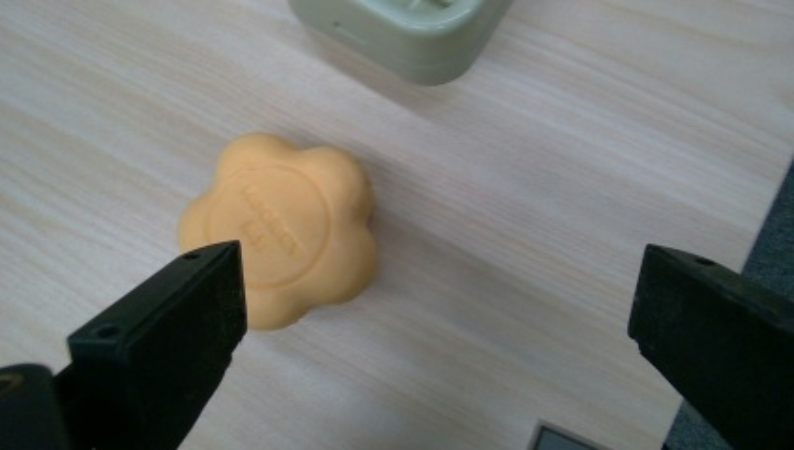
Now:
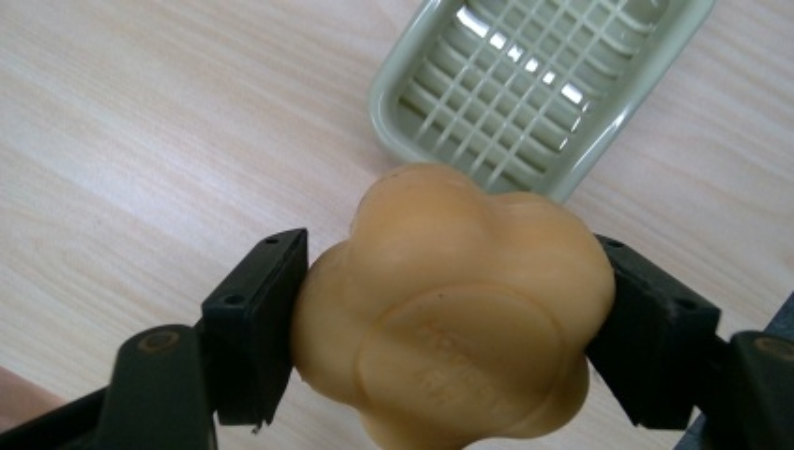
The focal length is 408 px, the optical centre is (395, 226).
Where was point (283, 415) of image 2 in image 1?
hidden
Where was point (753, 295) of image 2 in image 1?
[756, 145]
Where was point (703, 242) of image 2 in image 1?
[677, 87]
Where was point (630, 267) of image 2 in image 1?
on the gripper
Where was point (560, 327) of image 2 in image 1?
moved
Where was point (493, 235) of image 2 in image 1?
moved
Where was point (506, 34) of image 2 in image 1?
out of view
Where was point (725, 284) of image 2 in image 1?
[717, 134]
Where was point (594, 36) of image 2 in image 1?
out of view
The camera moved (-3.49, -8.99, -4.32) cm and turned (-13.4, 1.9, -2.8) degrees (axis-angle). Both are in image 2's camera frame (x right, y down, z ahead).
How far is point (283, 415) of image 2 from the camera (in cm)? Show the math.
Match in image 1: hidden, so can't triangulate
Estimated depth ≈ 20.6 cm
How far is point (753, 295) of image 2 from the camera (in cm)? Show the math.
Match in image 1: (756, 145)
Lens distortion: small
Without the rotation = (756, 145) rotated by (13.4, -1.9, 2.8) degrees = (763, 62)
Disparity in y = 62 − 295 = -233 px
Pixels from centre = 62 − 226 = -164 px
Depth = (focal length × move down − pixels from centre × move ahead) ÷ disparity = (408 × (-8.99) − (-164) × (-4.32)) ÷ (-233) = (-3667.92 − 708.48) ÷ (-233) = -4376.4 ÷ (-233) = 18.8 cm
